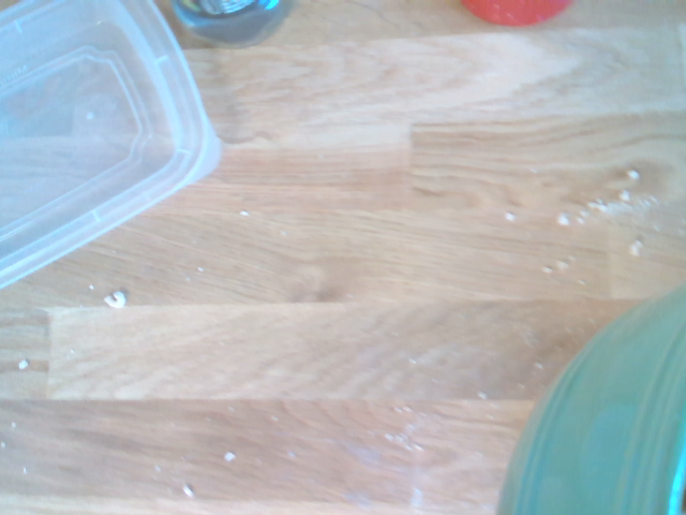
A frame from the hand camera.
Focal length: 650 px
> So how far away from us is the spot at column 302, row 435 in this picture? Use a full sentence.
From the lens, the spot at column 302, row 435 is about 31.8 centimetres away.
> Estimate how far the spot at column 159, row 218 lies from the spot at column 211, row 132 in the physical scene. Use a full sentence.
The spot at column 159, row 218 lies at a distance from the spot at column 211, row 132 of about 5.4 centimetres.
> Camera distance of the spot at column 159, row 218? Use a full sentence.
In this image, the depth of the spot at column 159, row 218 is roughly 34.6 centimetres.
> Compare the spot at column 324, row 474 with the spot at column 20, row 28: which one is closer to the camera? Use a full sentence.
Of the two, the spot at column 324, row 474 and the spot at column 20, row 28, the one nearest the camera is the spot at column 324, row 474.
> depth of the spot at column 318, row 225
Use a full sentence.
From the lens, the spot at column 318, row 225 is about 33.7 centimetres away.
